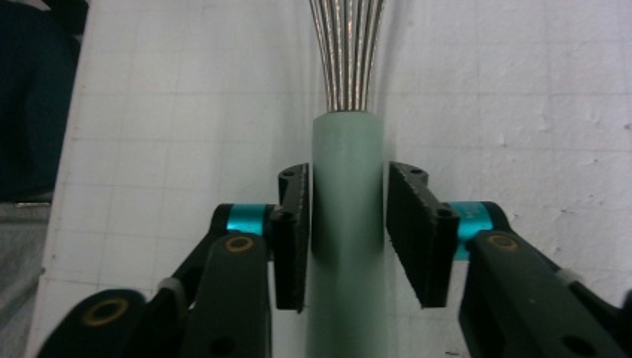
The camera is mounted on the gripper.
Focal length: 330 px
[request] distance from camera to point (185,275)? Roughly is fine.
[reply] 6 cm
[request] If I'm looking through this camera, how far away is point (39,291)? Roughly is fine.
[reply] 13 cm
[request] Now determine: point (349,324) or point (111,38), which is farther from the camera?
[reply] point (111,38)
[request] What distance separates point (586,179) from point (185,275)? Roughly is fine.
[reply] 13 cm
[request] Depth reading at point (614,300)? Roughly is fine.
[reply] 10 cm
